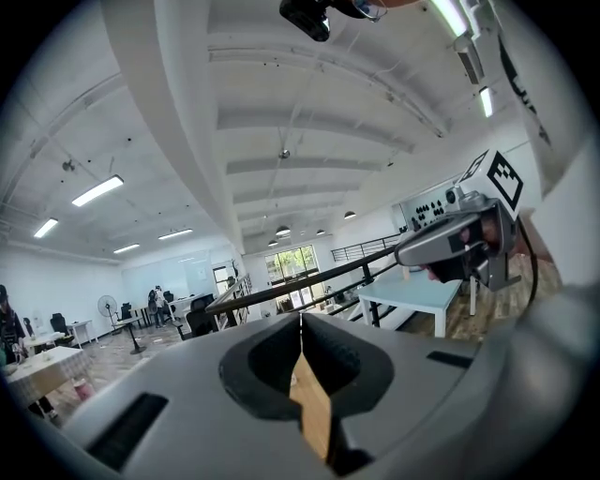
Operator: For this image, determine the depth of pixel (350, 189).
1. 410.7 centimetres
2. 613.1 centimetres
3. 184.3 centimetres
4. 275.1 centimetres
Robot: 2
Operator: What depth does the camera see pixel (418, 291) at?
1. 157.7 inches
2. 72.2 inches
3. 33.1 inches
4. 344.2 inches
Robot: 3
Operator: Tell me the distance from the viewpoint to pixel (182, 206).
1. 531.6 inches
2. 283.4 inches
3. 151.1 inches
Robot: 3
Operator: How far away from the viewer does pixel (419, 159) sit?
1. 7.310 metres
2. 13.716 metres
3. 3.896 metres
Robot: 3
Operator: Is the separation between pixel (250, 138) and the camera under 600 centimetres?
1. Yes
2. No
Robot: 1
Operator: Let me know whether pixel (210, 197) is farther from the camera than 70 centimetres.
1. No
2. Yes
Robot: 2
